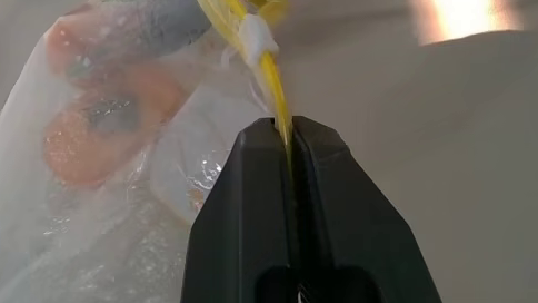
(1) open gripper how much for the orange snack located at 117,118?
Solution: Around 7.7 centimetres, I'd say.
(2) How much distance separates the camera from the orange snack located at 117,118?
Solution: Looks like 22.5 centimetres.
